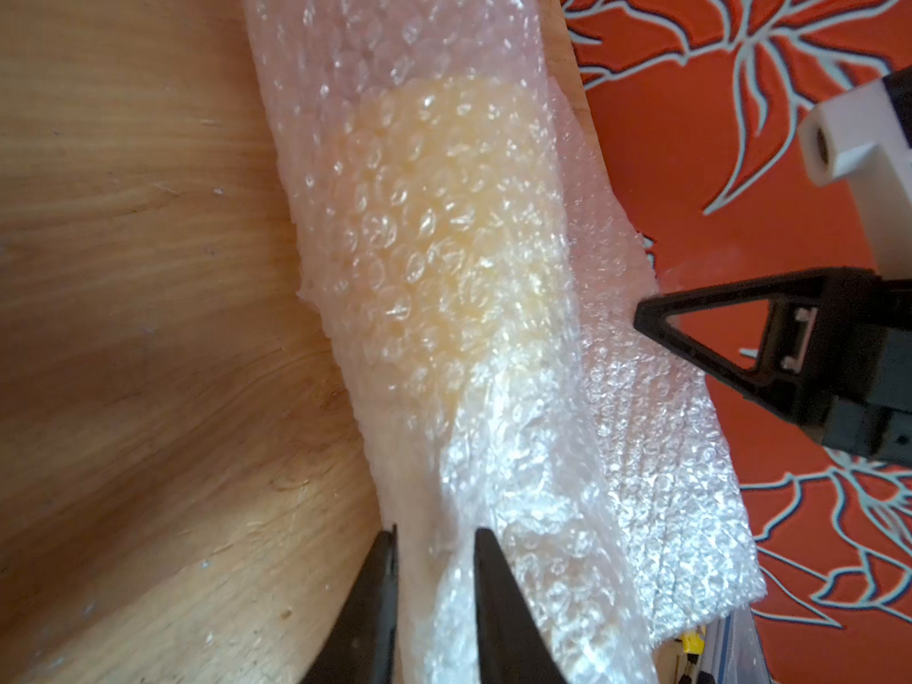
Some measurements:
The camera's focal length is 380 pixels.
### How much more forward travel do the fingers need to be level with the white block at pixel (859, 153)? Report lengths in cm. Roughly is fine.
Approximately 12 centimeters

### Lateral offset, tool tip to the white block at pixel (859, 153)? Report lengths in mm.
Right: 186 millimeters

